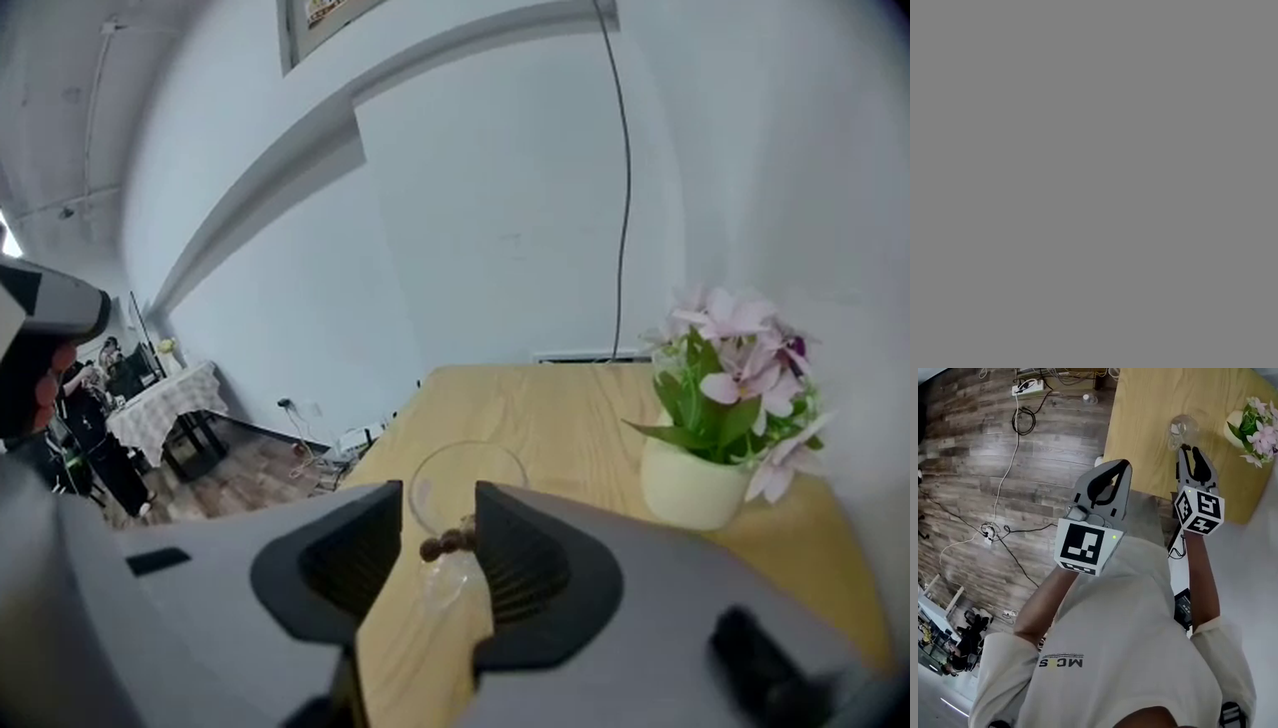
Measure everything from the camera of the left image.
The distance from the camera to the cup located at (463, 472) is 295 millimetres.
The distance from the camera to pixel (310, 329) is 1003 millimetres.
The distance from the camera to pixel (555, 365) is 481 millimetres.
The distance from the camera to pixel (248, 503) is 1196 millimetres.
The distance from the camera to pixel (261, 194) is 765 millimetres.
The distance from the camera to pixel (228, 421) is 2066 millimetres.
